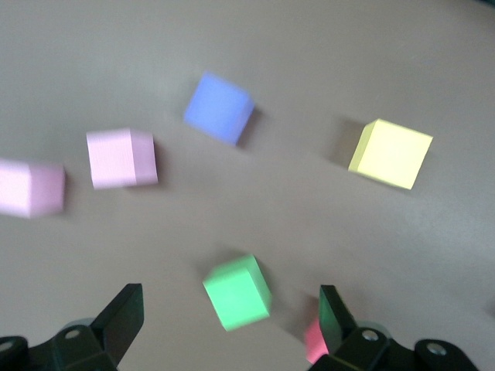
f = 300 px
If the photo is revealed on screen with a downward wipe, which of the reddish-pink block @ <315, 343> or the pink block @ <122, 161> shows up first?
the pink block
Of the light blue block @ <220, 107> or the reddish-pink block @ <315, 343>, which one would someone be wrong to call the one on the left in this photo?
the reddish-pink block
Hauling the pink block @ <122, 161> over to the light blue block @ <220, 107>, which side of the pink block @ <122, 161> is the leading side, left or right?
right
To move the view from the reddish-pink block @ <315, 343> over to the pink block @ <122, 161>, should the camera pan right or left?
left
